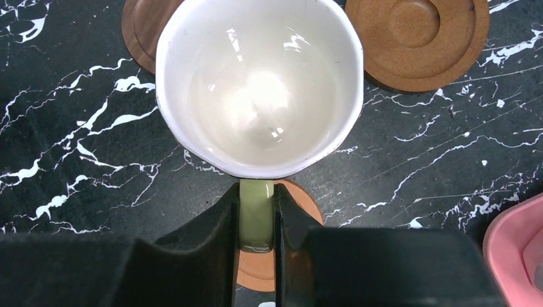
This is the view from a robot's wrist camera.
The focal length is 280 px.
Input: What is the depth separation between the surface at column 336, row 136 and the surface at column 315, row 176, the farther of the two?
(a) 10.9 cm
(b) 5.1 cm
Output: a
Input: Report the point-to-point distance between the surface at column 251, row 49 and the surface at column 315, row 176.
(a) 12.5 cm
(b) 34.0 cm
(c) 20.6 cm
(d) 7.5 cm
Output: a
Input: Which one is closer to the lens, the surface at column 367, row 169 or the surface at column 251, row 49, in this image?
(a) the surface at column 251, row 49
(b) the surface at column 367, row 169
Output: a
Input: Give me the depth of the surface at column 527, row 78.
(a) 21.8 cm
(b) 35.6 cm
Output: a
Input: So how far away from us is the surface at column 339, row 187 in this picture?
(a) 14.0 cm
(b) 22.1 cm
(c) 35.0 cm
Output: b
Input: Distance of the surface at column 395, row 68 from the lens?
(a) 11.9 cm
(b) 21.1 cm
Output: b
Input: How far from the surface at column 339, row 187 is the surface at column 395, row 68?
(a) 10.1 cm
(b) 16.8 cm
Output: a
